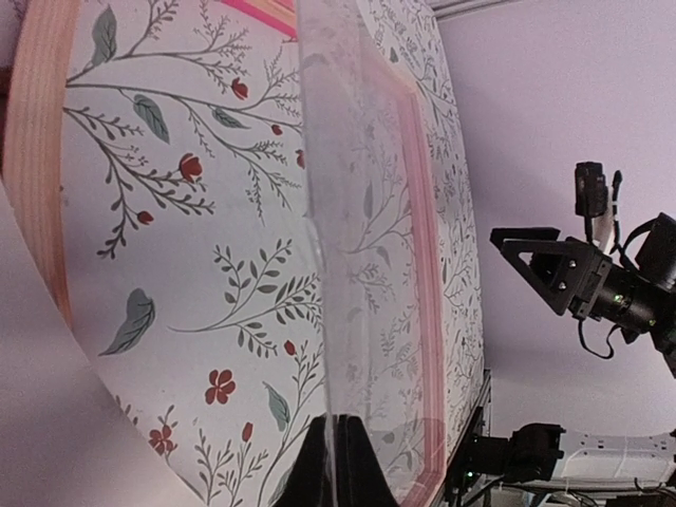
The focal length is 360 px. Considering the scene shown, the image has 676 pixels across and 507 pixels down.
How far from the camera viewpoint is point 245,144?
165mm

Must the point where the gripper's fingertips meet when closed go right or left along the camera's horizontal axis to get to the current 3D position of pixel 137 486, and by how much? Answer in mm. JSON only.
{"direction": "left", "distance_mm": 72}

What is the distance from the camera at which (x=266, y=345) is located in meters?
0.17

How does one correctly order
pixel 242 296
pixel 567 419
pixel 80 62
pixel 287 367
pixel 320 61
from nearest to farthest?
1. pixel 80 62
2. pixel 242 296
3. pixel 287 367
4. pixel 320 61
5. pixel 567 419

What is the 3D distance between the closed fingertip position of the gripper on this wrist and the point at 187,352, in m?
0.07

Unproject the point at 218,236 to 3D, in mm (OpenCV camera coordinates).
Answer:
(-50, -5, 149)

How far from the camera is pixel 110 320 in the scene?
0.10 metres

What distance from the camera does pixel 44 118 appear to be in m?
0.07

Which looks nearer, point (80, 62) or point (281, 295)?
point (80, 62)

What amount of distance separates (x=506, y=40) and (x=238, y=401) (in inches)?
27.79

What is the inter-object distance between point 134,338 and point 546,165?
647 millimetres

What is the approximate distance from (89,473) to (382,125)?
30.1cm

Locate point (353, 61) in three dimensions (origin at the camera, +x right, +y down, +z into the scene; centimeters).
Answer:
(1.5, -14.7, 25.8)

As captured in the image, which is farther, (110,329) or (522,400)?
(522,400)

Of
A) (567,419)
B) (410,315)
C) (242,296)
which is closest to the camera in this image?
(242,296)

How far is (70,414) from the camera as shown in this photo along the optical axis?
8.3cm

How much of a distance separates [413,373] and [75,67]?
0.33 m

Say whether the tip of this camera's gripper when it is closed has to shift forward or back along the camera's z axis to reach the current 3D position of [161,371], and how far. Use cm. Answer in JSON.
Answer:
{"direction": "forward", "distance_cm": 2.6}

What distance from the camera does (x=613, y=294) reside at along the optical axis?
27.4cm

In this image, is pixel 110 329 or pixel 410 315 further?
pixel 410 315

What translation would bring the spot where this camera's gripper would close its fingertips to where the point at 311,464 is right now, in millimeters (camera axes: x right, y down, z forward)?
(-5, -6, -26)

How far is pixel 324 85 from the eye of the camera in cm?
22.5

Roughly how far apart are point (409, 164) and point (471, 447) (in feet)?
1.42

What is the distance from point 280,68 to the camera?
18.8 centimetres

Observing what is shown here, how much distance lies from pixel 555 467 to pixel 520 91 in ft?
2.02

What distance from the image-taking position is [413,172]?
33.3 centimetres

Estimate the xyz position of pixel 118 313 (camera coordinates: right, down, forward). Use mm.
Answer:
(-75, 22, 108)
